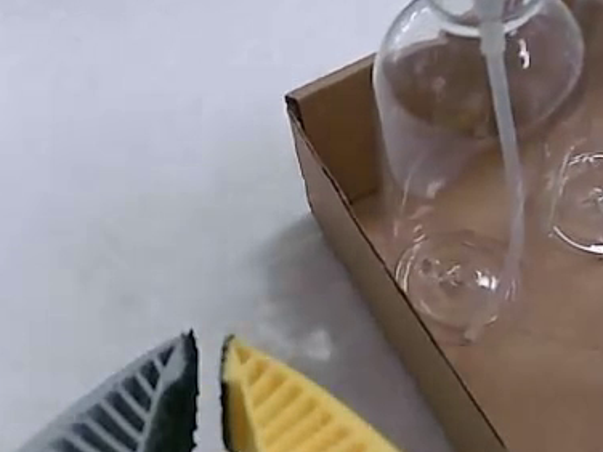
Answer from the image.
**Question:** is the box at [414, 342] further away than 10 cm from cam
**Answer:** Yes

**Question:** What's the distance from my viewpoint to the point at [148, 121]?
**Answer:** 28.2 cm

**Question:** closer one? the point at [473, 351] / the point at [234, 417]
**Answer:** The point at [234, 417]

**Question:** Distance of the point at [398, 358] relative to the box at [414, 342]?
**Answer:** 3.6 cm

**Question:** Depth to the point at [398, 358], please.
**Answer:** 20.8 cm

